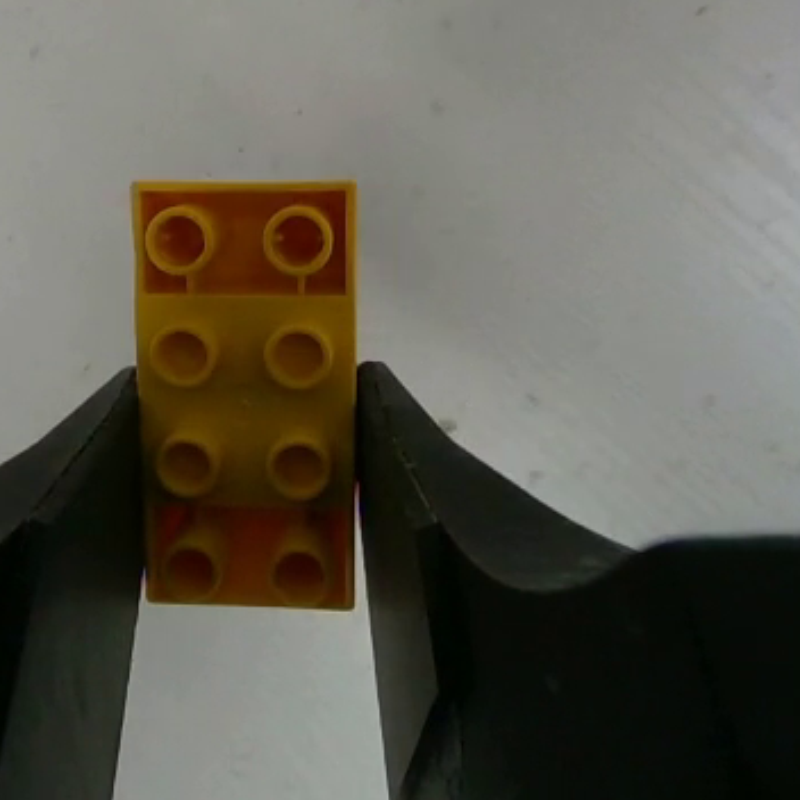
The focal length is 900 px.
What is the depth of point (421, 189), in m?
0.218
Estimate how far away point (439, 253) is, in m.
0.217
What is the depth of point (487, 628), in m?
0.046
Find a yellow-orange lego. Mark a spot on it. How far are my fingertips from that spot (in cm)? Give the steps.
Where the fingertips would meet: pixel (257, 384), depth ≈ 14.9 cm
Yellow-orange lego: pixel (246, 267), depth ≈ 12.7 cm
Forward = object depth - fingertip depth = 12.7 - 14.9 = -2.2 cm
Right of the fingertips ≈ -0.1 cm
Down from the fingertips ≈ -1.9 cm
Total distance = √(forward² + right² + down²) = √((-2.2)² + (-0.1)² + (-1.9)²) = 2.9 cm
